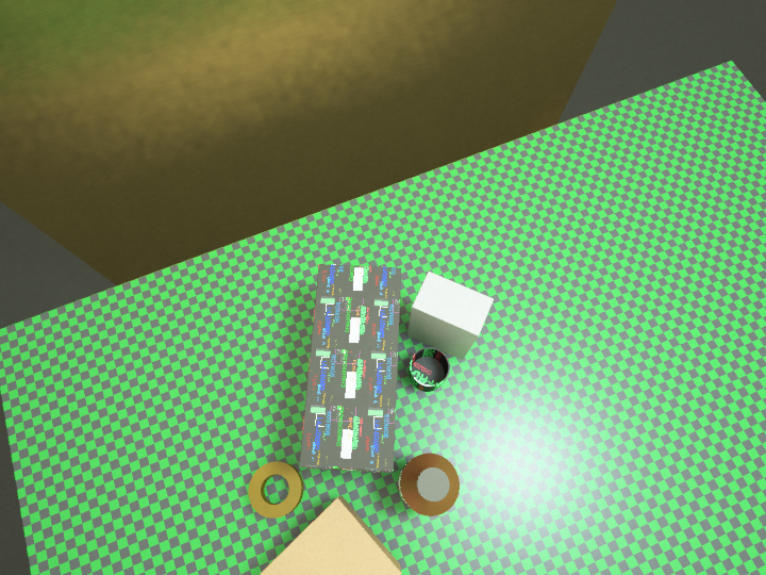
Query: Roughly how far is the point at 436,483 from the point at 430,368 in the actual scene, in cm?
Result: 18 cm.
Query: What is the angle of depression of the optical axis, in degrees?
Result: 70°.
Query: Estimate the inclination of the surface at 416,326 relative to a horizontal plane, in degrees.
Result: 90°.
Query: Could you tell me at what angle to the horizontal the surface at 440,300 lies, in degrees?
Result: 0°.
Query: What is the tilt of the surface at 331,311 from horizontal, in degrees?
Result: 0°.
